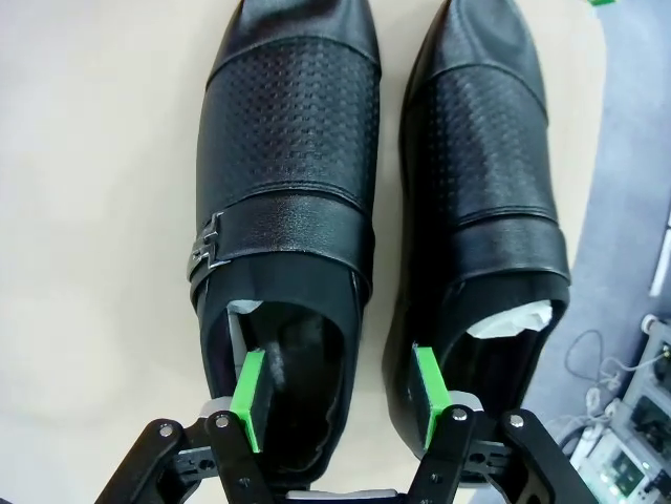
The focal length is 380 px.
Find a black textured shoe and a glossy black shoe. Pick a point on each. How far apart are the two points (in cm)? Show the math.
Black textured shoe: pixel (280, 267), depth ~ 12.2 cm
Glossy black shoe: pixel (483, 238), depth ~ 14.5 cm
Offset across the image ~ 7.8 cm
Depth offset = 14.5 - 12.2 = 2.3 cm
Distance = sqrt(offset across the image**2 + depth offset**2) = sqrt(7.8**2 + 2.3**2) = 8.1 cm
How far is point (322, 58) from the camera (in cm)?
14.6
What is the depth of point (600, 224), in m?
1.246
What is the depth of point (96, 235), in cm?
20.3
